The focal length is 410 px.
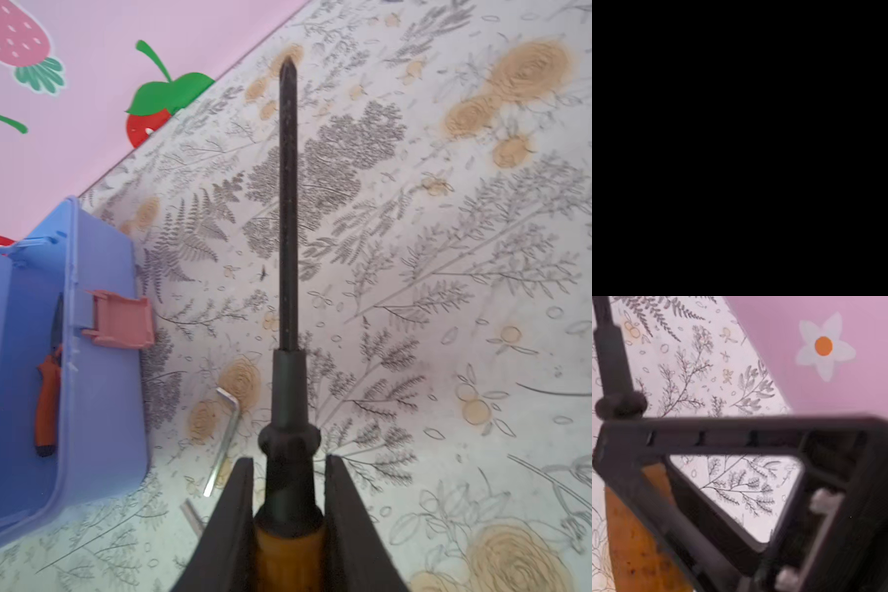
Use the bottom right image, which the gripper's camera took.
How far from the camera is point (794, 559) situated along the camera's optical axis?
0.364 ft

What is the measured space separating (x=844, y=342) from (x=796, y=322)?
2.03 inches

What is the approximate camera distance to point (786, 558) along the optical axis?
11.1 centimetres

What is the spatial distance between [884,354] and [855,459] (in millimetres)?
364

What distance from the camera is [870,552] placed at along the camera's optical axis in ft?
0.308

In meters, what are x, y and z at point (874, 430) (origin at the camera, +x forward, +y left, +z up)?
(0.099, -0.029, 0.002)

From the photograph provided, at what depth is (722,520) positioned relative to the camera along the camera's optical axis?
138 millimetres

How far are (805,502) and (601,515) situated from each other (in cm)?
17.2

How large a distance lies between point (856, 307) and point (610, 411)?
1.160 feet

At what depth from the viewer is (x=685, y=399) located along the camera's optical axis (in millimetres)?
335

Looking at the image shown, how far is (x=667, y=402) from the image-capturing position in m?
0.321

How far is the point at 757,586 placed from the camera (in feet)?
0.362

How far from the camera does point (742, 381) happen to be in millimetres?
395

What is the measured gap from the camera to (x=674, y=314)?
360 mm

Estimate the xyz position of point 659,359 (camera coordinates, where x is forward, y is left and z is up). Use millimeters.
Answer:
(330, 64, 58)

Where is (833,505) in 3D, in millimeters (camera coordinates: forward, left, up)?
(104, -22, -15)
